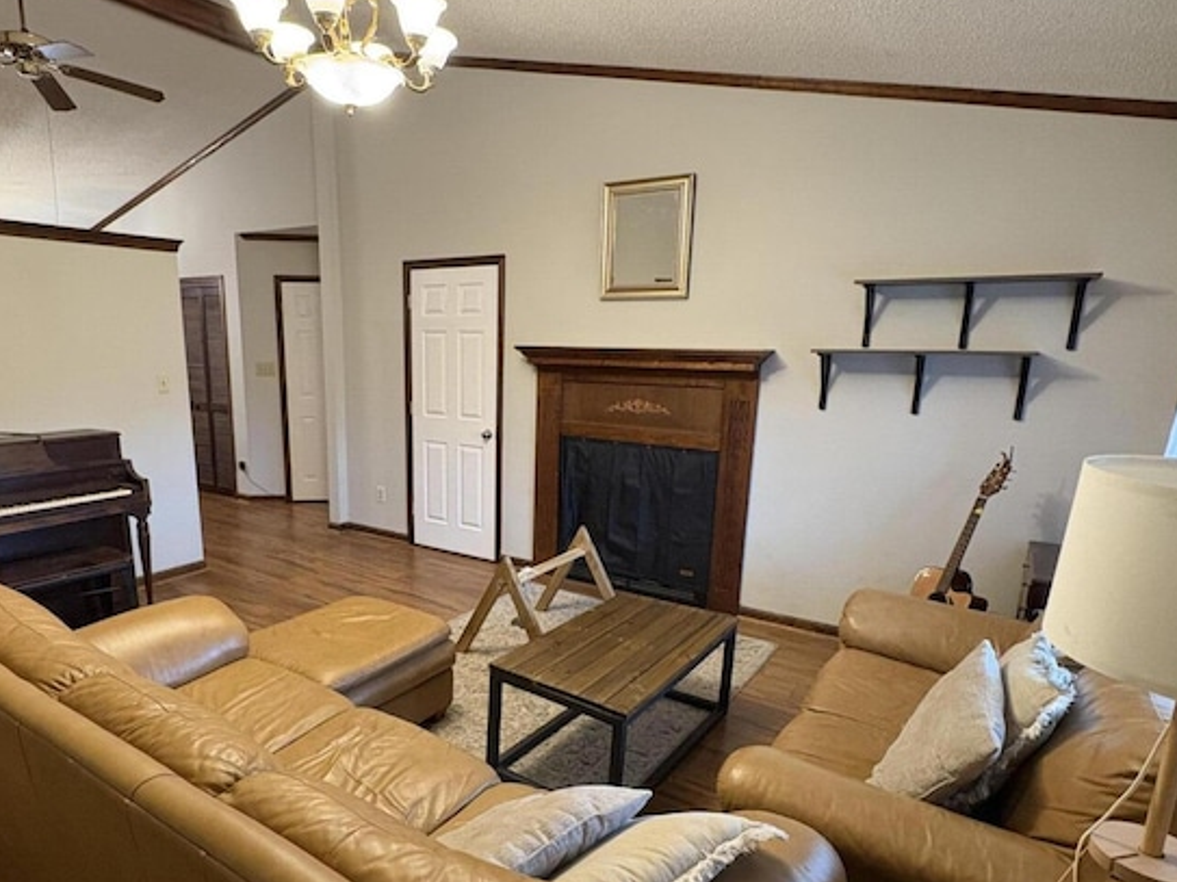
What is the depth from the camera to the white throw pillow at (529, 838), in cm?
125.0
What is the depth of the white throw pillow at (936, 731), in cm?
160.7
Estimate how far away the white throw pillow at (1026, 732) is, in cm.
162.9
